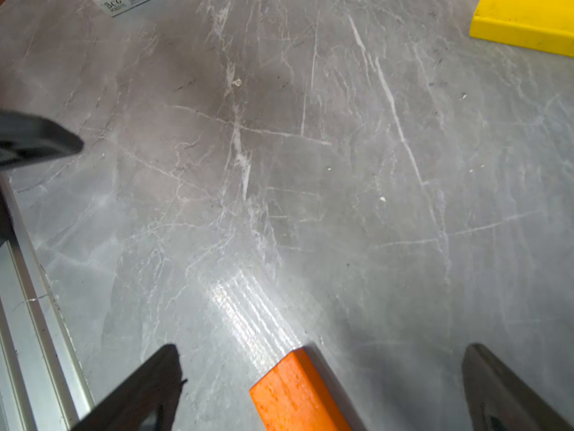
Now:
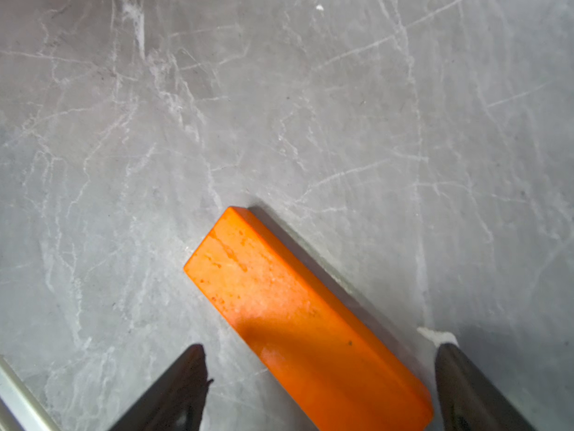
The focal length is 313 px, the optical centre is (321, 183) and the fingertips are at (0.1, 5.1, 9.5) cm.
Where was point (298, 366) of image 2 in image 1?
out of view
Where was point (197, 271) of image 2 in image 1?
[259, 397]
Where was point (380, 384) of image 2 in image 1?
out of view
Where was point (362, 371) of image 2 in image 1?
out of view
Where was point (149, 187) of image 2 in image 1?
[230, 304]
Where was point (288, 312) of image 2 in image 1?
out of view
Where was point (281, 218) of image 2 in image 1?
[328, 364]
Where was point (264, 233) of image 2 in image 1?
[315, 380]
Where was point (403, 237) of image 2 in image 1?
[423, 413]
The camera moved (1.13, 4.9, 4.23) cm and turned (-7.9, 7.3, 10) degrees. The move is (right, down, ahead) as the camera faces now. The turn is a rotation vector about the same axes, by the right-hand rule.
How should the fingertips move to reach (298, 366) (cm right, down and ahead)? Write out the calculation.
Match in image 1: out of view, so can't triangulate
Estimated depth ≈ 10.0 cm
Right of the camera ≈ -0.7 cm
Down from the camera ≈ 5.5 cm
From the fingertips = (right, down, depth) - fingertips = (-0.7, 5.5, 10.0) - (0.1, 5.1, 9.5) = (-0.8, 0.4, 0.5) cm
Would closing now pinch that exact spot? yes
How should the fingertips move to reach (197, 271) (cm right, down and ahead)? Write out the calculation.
Match in image 1: (259, 397)
Lens distortion: small, but non-square pixels can throw off triangulation
Estimated depth ≈ 11.2 cm
Right of the camera ≈ -4.4 cm
Down from the camera ≈ 2.9 cm
From the fingertips = (right, down, depth) - fingertips = (-4.4, 2.9, 11.2) - (0.1, 5.1, 9.5) = (-4.5, -2.2, 1.7) cm
Would closing now pinch that exact spot? no
